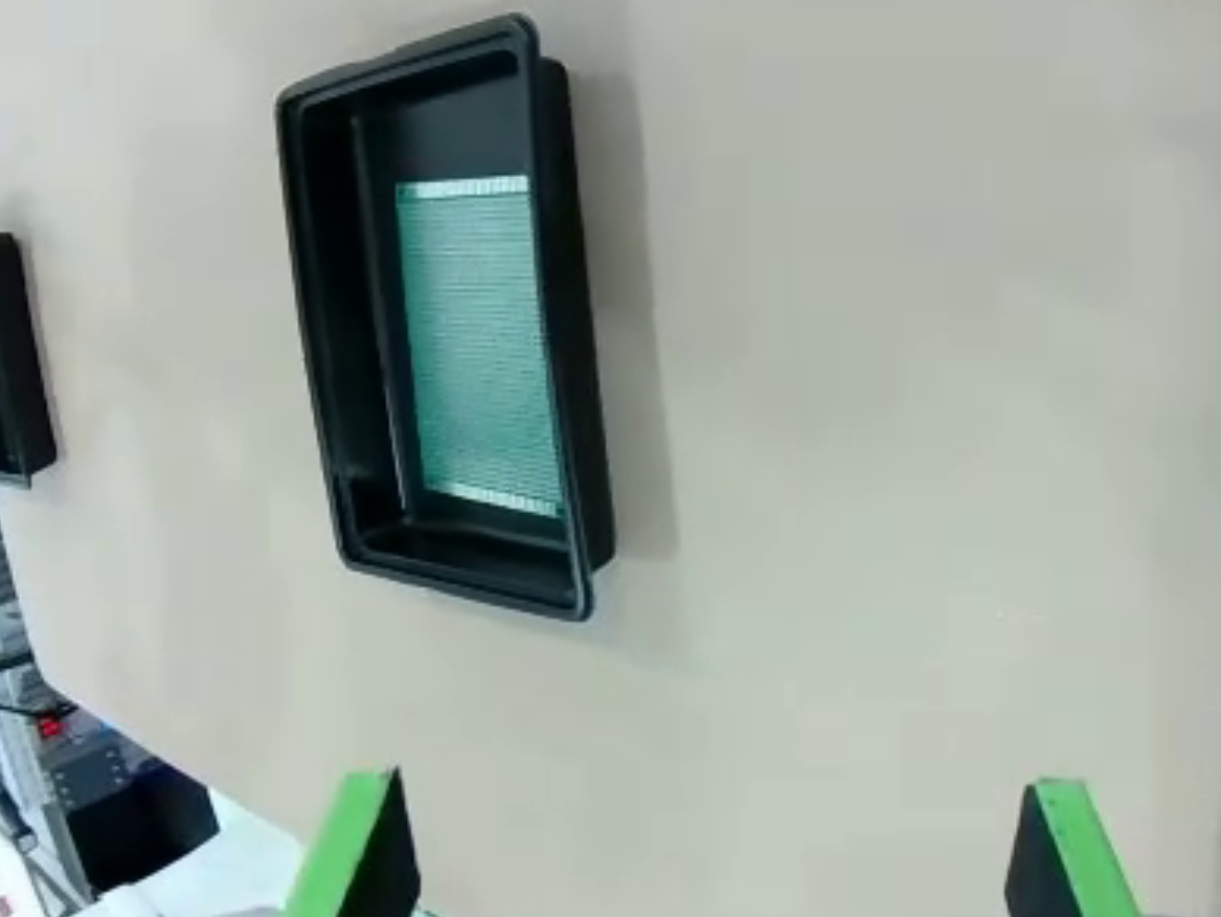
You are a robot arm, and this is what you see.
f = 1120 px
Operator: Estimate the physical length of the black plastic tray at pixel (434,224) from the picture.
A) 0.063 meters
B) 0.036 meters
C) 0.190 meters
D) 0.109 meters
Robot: C)
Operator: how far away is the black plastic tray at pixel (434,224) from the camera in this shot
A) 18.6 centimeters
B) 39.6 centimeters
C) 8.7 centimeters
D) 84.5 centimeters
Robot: B)
